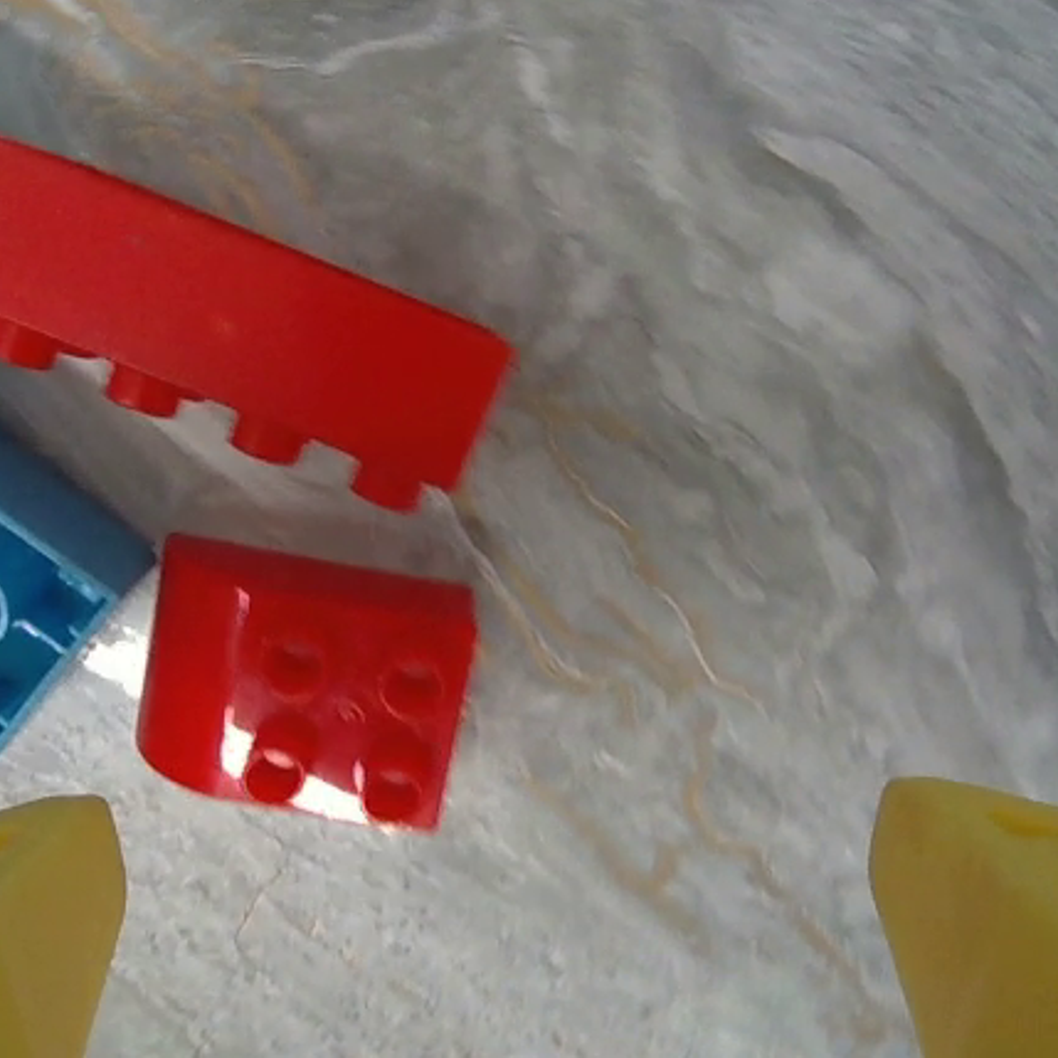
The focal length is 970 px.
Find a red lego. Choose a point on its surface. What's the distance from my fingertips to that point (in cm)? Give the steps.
Where the fingertips would meet: pixel (495, 831), depth ≈ 9.3 cm
Red lego: pixel (309, 676), depth ≈ 13.1 cm
Forward = object depth − fingertip depth = 13.1 − 9.3 = 3.8 cm
Right of the fingertips ≈ -2.5 cm
Down from the fingertips ≈ -0.7 cm
Straight-line distance = √(forward² + right² + down²) = √(3.8² + (-2.5)² + (-0.7)²) = 4.6 cm
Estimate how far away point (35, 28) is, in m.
0.13
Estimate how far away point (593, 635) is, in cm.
15.3
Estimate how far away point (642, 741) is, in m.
0.16
